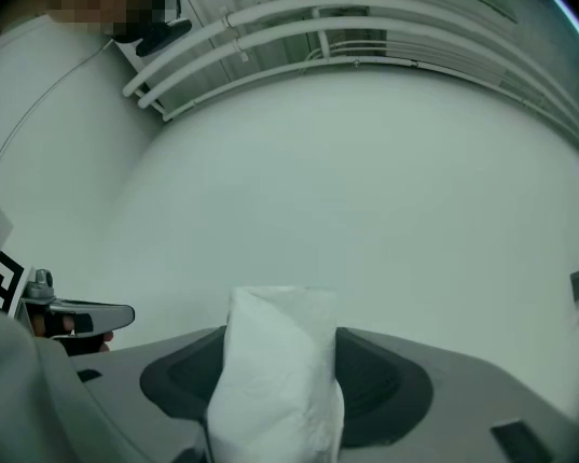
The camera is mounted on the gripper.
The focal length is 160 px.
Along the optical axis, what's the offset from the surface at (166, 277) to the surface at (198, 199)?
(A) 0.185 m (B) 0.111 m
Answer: (B) 0.111 m
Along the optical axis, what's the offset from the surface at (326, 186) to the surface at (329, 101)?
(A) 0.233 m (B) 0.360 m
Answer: (A) 0.233 m
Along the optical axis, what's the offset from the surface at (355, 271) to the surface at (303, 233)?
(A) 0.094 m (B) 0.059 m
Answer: (B) 0.059 m
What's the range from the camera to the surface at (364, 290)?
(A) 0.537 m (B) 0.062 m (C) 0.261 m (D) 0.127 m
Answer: (C) 0.261 m
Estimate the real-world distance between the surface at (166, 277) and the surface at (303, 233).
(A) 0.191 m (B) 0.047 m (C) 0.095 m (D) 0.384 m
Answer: (D) 0.384 m
